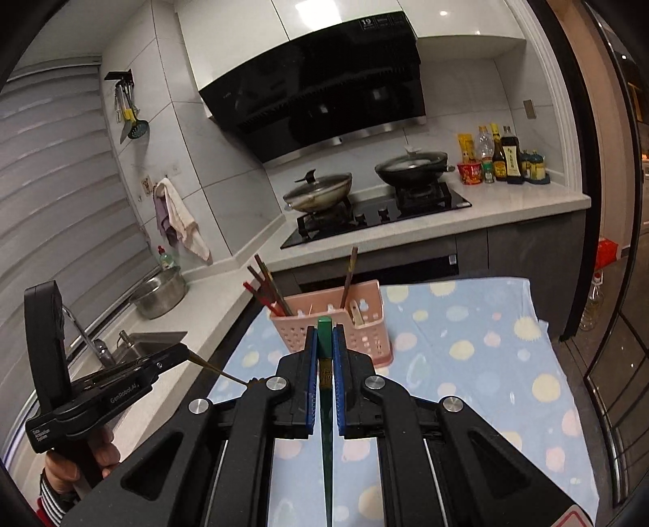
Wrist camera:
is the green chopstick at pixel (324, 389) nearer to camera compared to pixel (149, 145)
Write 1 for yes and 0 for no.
1
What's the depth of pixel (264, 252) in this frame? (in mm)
about 1037 mm
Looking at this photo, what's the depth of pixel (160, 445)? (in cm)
about 4.0 cm
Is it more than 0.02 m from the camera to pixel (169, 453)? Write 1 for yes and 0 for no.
1
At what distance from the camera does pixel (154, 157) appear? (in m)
about 0.788 m
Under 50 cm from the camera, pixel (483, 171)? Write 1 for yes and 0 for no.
0
